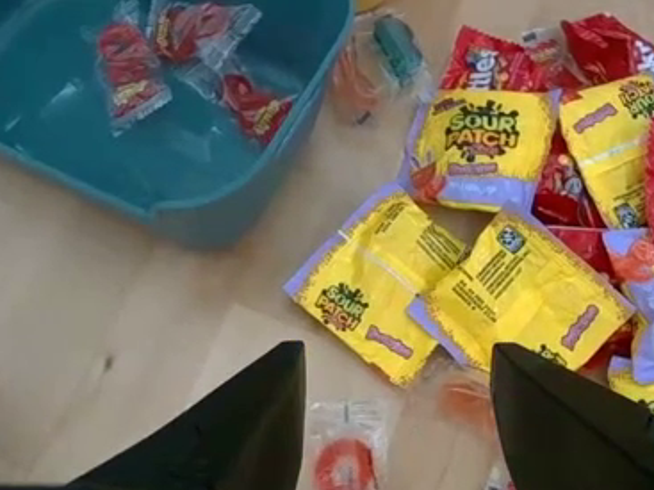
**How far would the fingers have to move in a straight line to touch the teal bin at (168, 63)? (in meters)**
0.267 m

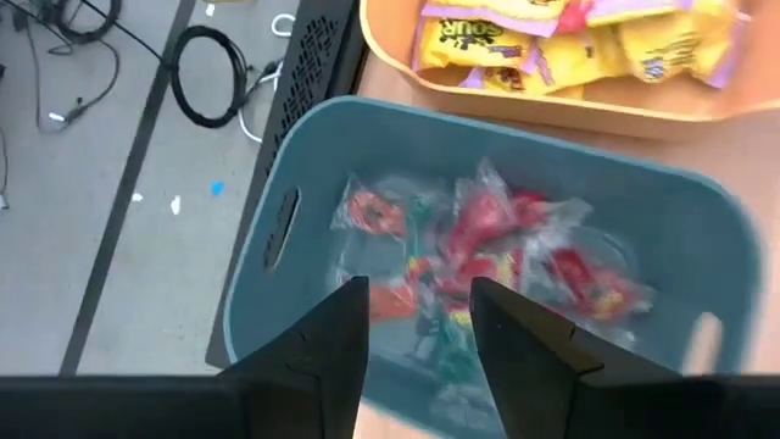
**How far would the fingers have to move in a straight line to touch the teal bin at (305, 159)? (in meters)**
0.122 m

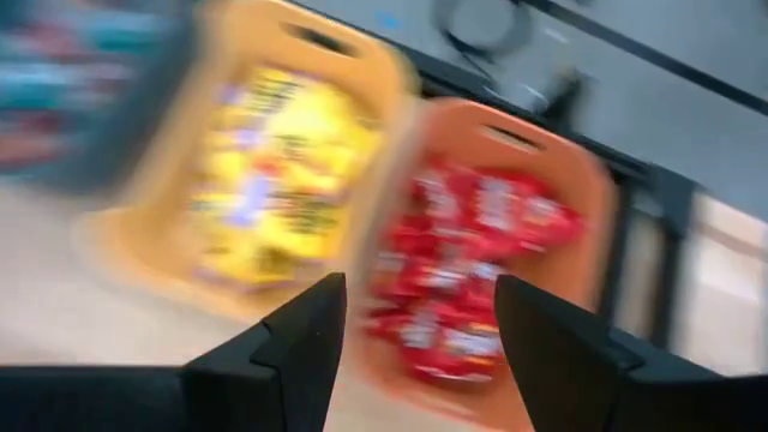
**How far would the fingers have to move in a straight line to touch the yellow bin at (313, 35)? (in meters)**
0.244 m

